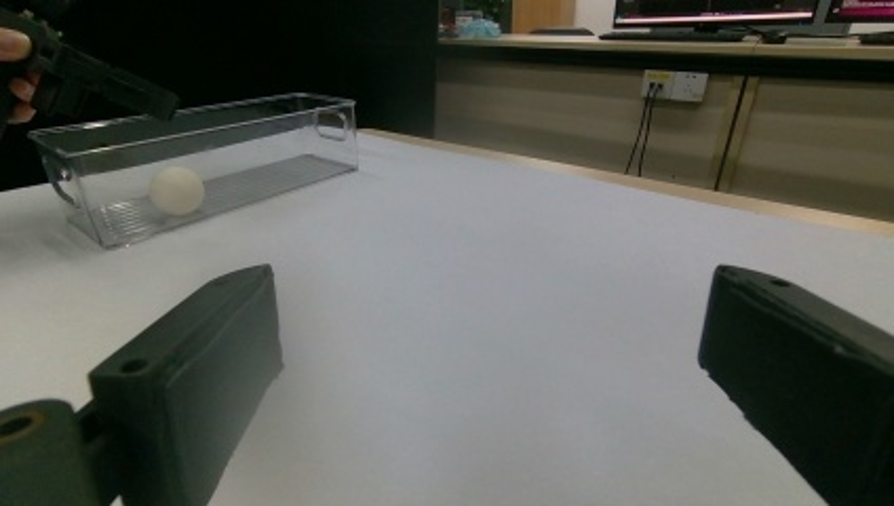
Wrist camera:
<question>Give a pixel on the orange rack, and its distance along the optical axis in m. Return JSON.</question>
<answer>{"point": null, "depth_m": null}</answer>
<question>Figure out the length of the bin at (241, 138). Report lengths in m. Return JSON.</question>
<answer>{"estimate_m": 0.254}</answer>
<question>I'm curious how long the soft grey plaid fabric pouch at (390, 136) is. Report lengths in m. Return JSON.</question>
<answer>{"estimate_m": null}</answer>
